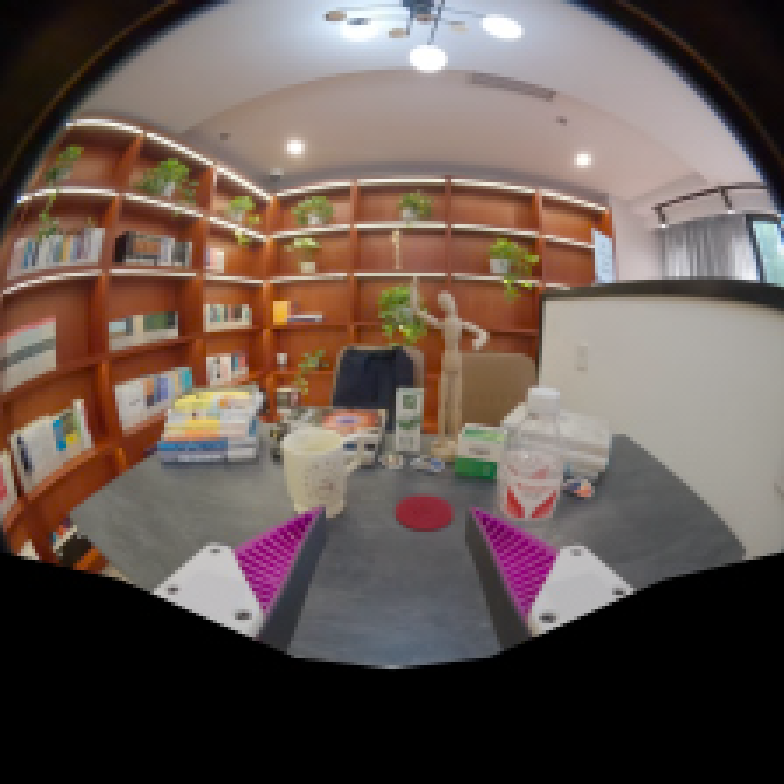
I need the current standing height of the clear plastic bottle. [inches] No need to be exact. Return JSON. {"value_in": 9}
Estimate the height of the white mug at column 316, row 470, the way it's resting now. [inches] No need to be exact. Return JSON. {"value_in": 4}
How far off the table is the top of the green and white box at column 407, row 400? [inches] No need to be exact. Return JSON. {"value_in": 5}
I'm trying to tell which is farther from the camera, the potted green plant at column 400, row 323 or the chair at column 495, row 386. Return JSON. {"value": "potted green plant"}
